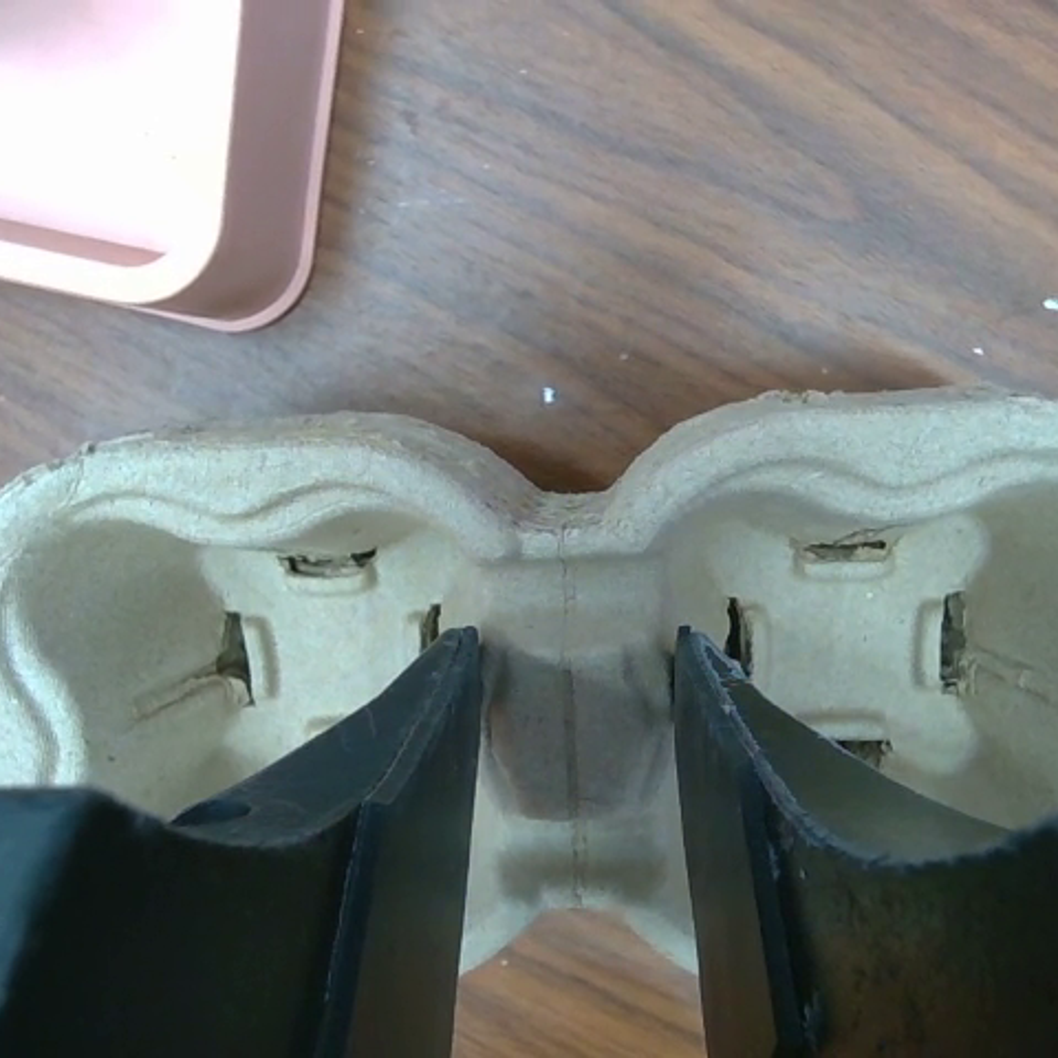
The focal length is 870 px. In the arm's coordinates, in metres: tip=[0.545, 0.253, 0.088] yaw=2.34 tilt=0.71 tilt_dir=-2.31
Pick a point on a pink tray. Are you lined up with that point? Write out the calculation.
Pink tray: at (120, 153)
Going straight down, the gripper lands at: (578, 646)
Error right in the image ≈ -0.103 m
Error up in the image ≈ 0.094 m
Image right, in the arm's axes = (cos(yaw), sin(yaw)) = (cos(2.34), sin(2.34)) = (-0.696, 0.718)
Image up, in the arm's axes = (-sin(yaw), cos(yaw)) = (-0.718, -0.696)
Move = error right × image right + error up × image up = -0.103 × (-0.696, 0.718) + 0.094 × (-0.718, -0.696) = (0.004, -0.139) m
Target = tip + move = (0.545, 0.253) + (0.004, -0.139) = (0.549, 0.114) m
Distance to move = √(0.004² + (-0.139)²) = 0.139 m
Lined up (within 0.02 m)? 0.139 ≥ 0.02, so no
